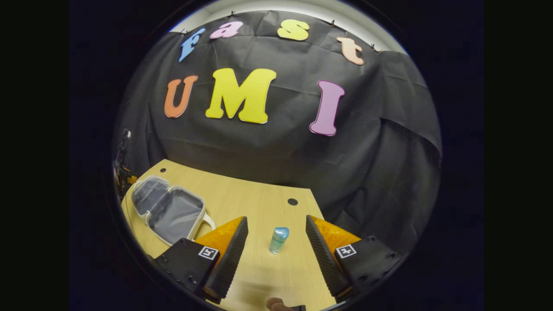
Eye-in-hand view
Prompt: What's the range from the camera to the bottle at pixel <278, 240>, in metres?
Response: 0.335 m

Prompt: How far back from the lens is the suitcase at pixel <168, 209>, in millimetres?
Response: 420 mm

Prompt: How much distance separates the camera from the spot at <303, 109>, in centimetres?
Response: 60.8 cm

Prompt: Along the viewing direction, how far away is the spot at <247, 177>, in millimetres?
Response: 813 mm

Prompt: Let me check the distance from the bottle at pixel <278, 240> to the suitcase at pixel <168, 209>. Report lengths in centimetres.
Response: 44.0 cm

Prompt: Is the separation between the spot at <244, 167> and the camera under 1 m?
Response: Yes

